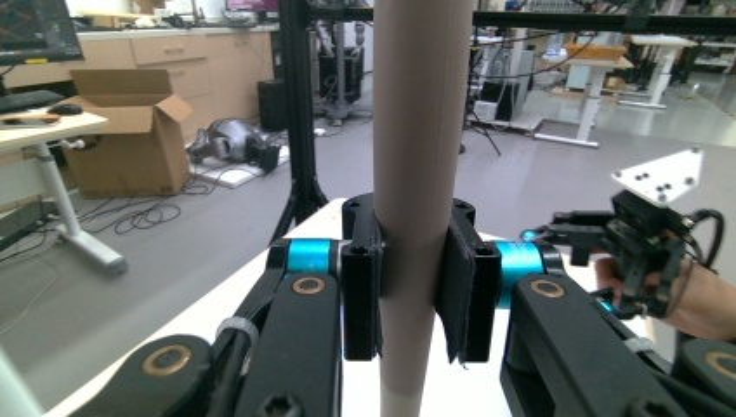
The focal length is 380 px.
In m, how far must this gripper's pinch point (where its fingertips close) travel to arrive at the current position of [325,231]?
0.607

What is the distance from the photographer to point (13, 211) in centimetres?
188.8

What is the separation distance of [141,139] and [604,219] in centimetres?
221.1

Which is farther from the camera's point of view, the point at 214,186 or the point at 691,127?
the point at 691,127

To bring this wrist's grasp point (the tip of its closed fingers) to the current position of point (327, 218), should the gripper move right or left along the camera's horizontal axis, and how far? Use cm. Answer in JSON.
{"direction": "left", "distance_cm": 9.2}

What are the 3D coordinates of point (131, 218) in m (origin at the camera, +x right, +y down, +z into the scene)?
(-1.232, 0.049, 1.944)

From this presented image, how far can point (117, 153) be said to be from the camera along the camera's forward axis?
2.027 m

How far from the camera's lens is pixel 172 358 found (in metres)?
0.055

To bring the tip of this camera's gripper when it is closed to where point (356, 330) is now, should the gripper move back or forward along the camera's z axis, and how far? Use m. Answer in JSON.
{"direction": "back", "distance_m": 0.031}

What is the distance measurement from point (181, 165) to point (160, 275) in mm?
919

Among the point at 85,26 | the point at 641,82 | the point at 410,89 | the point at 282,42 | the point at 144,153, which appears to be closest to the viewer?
the point at 410,89

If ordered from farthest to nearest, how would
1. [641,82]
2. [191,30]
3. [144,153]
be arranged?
[641,82] > [191,30] > [144,153]

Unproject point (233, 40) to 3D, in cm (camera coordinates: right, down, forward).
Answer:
(-107.2, -133.4, 298.1)

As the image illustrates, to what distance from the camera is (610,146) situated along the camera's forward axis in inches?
121.75

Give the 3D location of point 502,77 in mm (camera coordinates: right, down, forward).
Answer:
(1186, -1160, 3319)

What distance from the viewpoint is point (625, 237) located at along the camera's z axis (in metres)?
0.339

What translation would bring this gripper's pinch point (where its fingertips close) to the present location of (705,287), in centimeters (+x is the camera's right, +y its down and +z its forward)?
(28.0, 6.0, 20.7)

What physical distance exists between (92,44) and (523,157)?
2.864 meters

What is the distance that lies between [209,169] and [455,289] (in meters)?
2.579

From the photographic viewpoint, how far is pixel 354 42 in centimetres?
405.3

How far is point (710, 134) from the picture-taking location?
11.254ft

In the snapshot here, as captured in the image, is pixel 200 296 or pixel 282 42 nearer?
pixel 282 42

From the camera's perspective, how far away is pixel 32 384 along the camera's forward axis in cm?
109.7

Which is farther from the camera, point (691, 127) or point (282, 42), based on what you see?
point (691, 127)

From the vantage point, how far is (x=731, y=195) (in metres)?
2.310

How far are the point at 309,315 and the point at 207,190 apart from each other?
238.1cm

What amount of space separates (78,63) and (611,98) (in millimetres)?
5127
